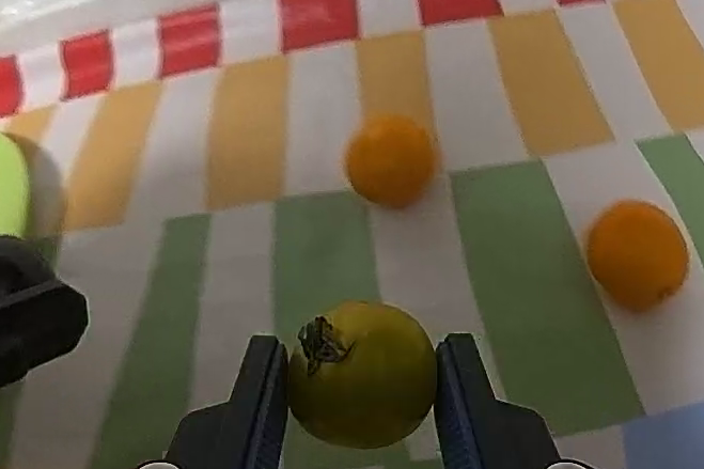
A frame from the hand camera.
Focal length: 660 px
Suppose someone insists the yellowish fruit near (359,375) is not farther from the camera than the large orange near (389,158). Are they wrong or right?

right

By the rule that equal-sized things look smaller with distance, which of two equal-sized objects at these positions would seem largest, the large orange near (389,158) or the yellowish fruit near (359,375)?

the yellowish fruit

